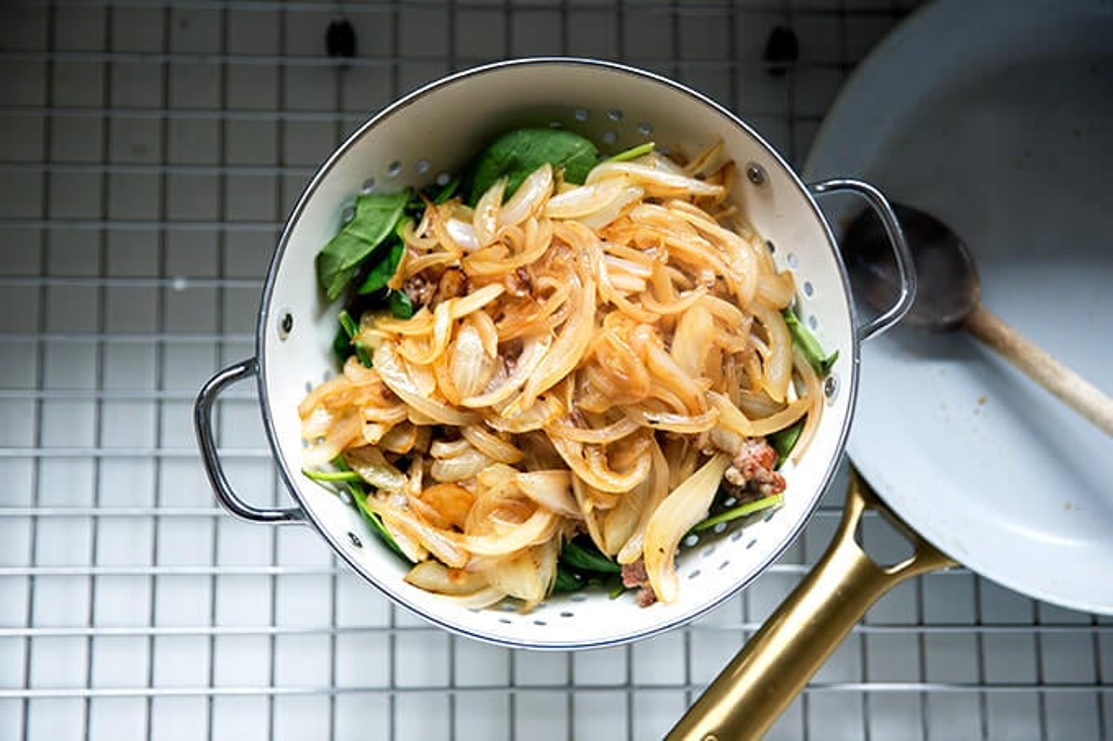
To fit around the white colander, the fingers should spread 24.1 centimetres.
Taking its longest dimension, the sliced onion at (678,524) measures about 6.1 centimetres.
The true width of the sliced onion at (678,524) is 1.6 centimetres.
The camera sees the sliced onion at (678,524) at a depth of 72.5 centimetres.
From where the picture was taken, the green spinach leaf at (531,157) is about 75.0 centimetres away.
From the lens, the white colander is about 76.1 centimetres away.
